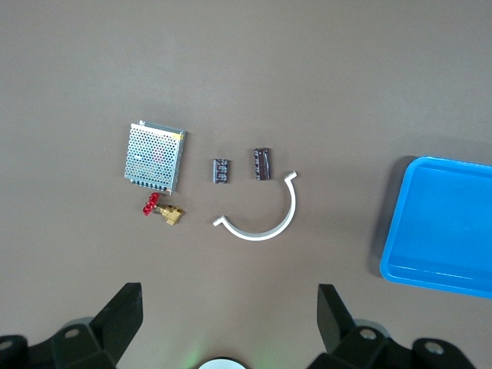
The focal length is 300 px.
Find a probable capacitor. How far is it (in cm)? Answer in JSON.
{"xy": [262, 154], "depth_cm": 58.2}
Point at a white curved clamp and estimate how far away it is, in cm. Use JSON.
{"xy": [270, 234], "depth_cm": 61.4}
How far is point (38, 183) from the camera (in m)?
0.65
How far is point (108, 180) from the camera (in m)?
0.64
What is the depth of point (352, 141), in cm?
58.8
